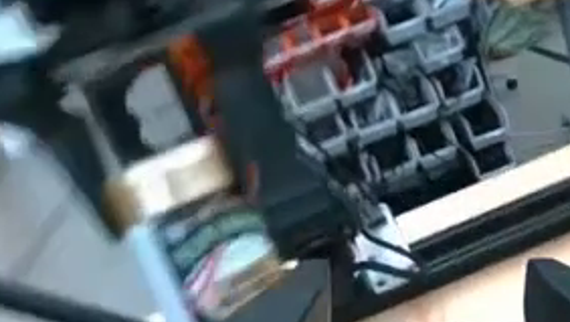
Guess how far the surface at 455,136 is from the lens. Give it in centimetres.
227.7 centimetres.

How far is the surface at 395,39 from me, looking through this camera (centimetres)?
217.6 centimetres.

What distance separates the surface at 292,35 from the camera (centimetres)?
221.4 centimetres.

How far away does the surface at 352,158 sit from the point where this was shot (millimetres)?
2286 millimetres.

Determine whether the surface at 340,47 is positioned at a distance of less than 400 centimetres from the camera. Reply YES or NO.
YES.

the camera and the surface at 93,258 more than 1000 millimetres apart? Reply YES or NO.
YES.

